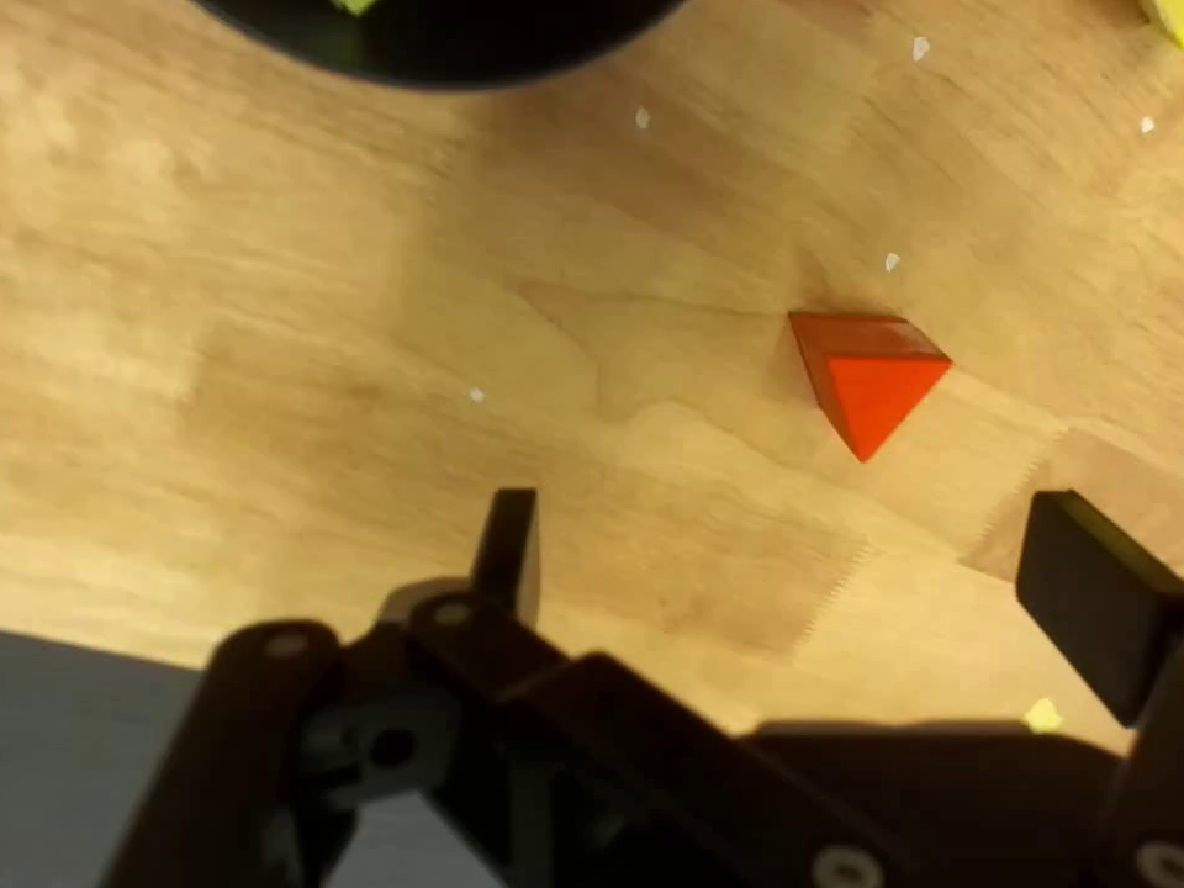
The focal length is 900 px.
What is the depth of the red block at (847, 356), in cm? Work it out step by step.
Actual size ~ 5.2 cm
Opposite edges: (802, 313), (908, 413)
Apparent size = sqrt((908 - 802)**2 + (413 - 313)**2) = 146 px
Distance from the camera = focal length * actual size / apparent size = 900 * 5.2 / 146 = 32.1 cm
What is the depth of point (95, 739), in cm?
35.6
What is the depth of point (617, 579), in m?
0.369
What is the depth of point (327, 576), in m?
0.340
